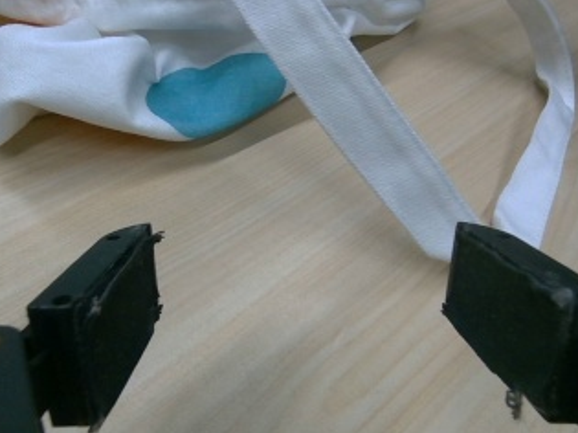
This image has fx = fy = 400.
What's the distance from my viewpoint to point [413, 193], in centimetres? Approx. 14.8 centimetres.
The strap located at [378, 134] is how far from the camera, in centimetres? Approx. 14.0 centimetres.
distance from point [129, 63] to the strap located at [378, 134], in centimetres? Approx. 10.8 centimetres.
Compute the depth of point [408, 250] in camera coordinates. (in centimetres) Approx. 17.6 centimetres.
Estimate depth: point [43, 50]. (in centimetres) Approx. 15.0 centimetres.
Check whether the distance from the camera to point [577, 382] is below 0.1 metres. Yes.
